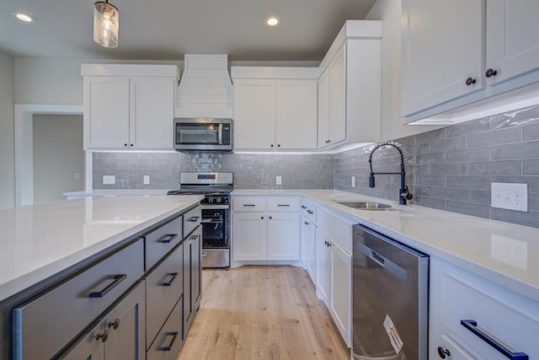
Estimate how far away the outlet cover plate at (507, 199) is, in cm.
111.1
